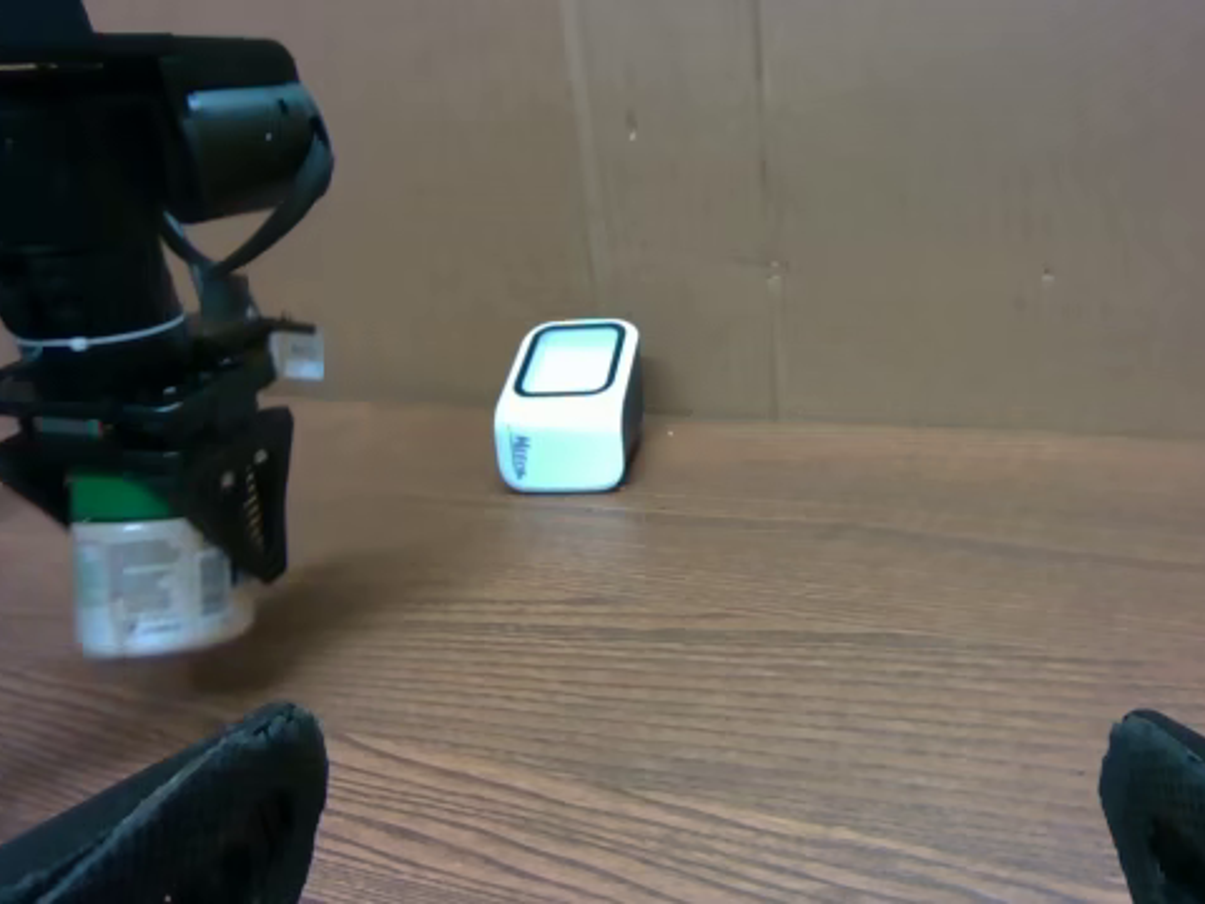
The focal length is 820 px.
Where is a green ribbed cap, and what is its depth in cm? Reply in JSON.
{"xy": [109, 498], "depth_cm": 32.3}
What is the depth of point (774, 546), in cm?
49.1
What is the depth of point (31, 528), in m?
0.583
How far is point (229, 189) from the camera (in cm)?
32.0
